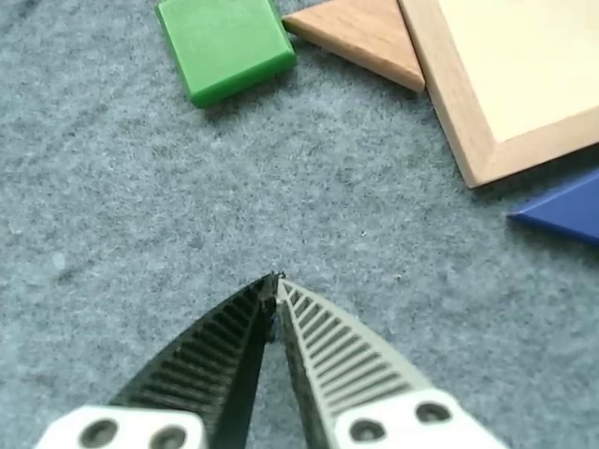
The depth at the spot at pixel (x=64, y=90) is 146 mm.
The spot at pixel (x=293, y=93) appears at a camera distance of 138 mm.
The distance from the camera to the spot at pixel (x=122, y=88) comes out to 144 mm.
The z-distance from the camera to the spot at pixel (x=56, y=207) is 144 mm.
The distance between the lens and the spot at pixel (x=474, y=64) is 126 mm.
From where the picture was taken, the spot at pixel (x=153, y=330) is about 138 mm away.
Looking through the camera, the spot at pixel (x=542, y=70) is about 125 mm away.
